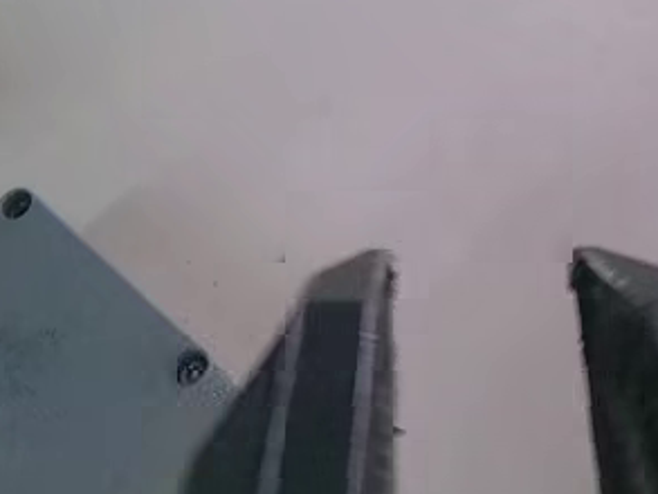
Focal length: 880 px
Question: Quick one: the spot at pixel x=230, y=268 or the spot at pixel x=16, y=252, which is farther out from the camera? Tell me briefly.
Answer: the spot at pixel x=230, y=268

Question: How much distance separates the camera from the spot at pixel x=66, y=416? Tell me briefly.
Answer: 183 mm from the camera.

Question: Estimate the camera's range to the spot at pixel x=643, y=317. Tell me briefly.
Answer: Around 73 mm.

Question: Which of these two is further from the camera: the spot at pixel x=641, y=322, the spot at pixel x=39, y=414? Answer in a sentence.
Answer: The farther one is the spot at pixel x=39, y=414.

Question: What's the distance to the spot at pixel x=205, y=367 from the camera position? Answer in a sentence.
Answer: The spot at pixel x=205, y=367 sits about 182 mm away.

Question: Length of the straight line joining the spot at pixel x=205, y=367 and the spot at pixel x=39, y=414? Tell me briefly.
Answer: Roughly 34 mm in a straight line.

